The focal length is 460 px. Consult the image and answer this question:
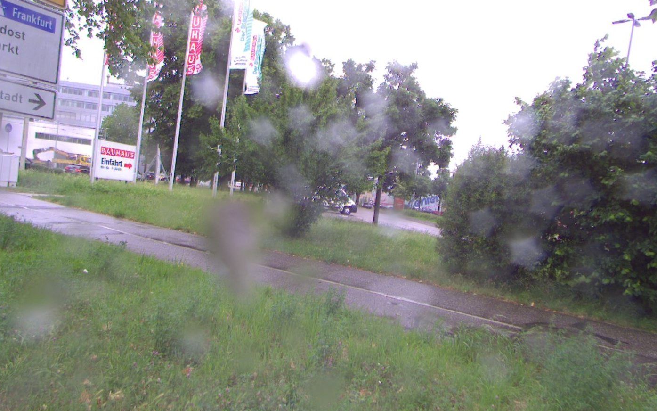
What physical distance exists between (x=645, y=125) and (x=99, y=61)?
9.17 meters

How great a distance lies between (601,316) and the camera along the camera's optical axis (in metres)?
7.80

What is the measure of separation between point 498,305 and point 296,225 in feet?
22.9

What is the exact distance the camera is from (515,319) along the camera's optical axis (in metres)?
7.07

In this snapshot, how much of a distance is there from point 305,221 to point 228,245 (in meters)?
2.72

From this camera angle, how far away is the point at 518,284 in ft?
30.4

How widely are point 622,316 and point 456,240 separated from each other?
3.32m

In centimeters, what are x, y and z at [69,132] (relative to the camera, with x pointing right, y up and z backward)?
(-424, 115, -764)

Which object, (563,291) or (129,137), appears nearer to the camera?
(129,137)

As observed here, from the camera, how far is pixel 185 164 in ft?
169

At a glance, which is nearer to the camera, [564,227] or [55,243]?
[55,243]

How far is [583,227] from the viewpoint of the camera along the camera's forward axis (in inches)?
351

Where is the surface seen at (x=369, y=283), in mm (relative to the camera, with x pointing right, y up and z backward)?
(755, -1407, -8656)

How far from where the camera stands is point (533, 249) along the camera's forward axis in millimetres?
9286

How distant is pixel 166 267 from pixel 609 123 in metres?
7.74

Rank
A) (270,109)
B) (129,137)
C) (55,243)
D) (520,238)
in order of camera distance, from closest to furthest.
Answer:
(55,243) → (129,137) → (520,238) → (270,109)

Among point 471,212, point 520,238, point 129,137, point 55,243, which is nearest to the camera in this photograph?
point 55,243

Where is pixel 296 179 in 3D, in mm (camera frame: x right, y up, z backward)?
(-912, 690, -13005)

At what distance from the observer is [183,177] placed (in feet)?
188

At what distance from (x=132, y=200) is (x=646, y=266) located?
1614 centimetres

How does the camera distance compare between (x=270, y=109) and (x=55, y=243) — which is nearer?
(x=55, y=243)

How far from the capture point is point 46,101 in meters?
7.49

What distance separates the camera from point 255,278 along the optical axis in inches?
312
